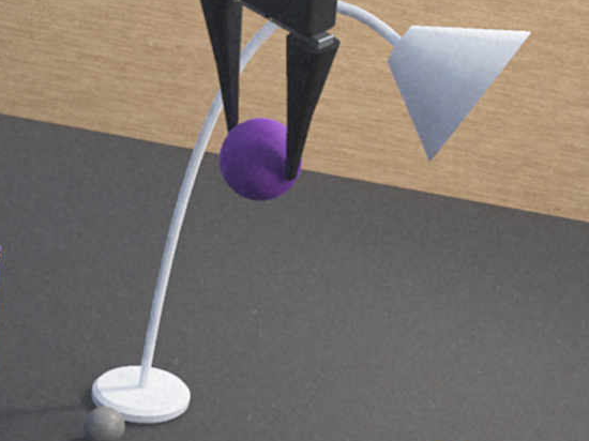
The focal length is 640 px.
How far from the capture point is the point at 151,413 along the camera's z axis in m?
0.692

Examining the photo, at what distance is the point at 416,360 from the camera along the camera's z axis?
1.031m

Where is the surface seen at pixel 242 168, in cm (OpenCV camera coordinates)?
(-4.0, -4.0, 48.9)

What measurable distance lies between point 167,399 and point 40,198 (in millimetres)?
1031

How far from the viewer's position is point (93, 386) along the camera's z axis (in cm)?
72.4

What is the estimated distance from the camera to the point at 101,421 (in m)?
0.624

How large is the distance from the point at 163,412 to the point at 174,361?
162mm

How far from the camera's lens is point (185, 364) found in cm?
85.6

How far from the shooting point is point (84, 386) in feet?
2.451

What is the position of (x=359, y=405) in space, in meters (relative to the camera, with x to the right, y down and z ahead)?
(0.085, 0.242, 0.840)

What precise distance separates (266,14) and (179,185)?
174.1 cm

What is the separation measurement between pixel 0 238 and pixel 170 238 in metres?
0.683

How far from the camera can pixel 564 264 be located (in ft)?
6.772

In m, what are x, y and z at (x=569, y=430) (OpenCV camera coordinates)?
(0.378, 0.289, 0.889)

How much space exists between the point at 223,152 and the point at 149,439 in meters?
0.344

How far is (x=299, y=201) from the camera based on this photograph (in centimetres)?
226.4

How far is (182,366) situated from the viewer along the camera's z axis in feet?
2.782
